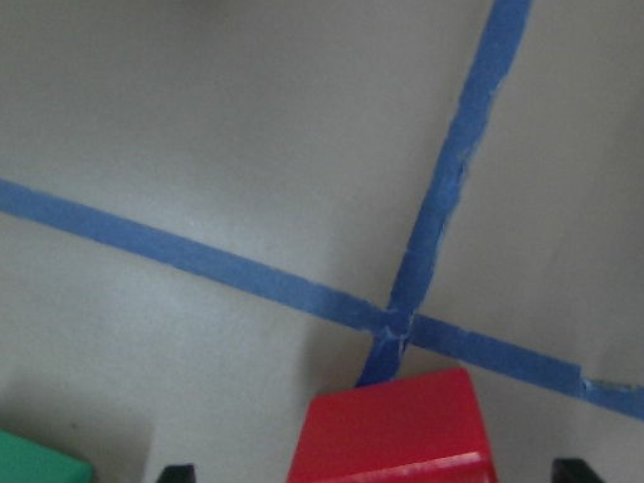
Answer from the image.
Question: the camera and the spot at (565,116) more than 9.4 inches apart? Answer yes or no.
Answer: no

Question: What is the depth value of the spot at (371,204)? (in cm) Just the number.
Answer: 16.6

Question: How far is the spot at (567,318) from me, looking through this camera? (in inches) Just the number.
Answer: 6.5

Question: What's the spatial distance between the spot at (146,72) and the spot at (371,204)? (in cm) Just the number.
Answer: 7.4

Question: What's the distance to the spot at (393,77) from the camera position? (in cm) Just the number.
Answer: 15.9

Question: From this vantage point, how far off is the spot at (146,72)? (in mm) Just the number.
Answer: 168

